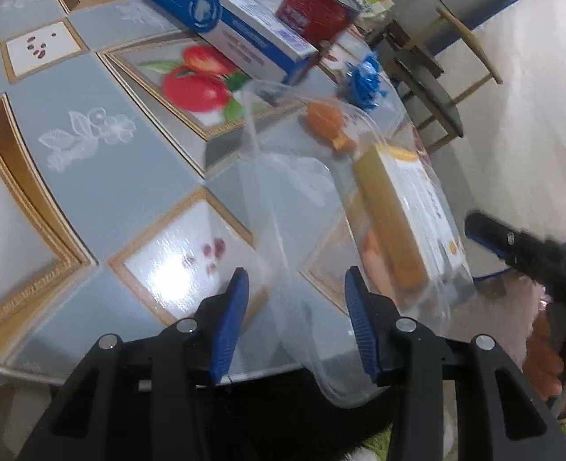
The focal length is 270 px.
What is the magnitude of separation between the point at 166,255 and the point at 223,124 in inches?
3.72

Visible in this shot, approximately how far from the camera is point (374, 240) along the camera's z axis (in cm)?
20.2

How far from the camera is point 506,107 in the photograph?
3.387ft

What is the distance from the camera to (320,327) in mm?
149

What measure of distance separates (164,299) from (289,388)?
0.077 m

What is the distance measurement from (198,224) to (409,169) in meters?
0.177

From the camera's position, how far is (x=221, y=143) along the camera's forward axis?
0.162m

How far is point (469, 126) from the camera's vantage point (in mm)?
1241

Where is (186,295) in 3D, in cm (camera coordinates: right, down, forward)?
(-4.5, 3.1, 12.0)

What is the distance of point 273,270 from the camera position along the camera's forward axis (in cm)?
14.9

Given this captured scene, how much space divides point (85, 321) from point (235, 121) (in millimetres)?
151

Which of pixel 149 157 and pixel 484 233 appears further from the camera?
pixel 484 233

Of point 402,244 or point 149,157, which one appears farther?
point 402,244

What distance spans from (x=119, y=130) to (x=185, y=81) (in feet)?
0.213

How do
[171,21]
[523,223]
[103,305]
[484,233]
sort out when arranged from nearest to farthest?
[103,305]
[484,233]
[171,21]
[523,223]

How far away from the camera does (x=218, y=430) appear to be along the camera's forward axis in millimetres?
100

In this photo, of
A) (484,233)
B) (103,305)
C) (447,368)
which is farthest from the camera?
(484,233)

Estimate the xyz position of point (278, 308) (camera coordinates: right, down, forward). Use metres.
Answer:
(-0.002, 0.041, 0.142)

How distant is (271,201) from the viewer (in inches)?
6.53

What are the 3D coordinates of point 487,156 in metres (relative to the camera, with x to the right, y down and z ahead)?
(1.132, -0.389, 1.164)

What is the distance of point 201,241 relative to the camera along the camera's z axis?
0.438ft

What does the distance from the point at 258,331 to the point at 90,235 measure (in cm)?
9.4

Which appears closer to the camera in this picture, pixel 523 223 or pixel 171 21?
pixel 171 21
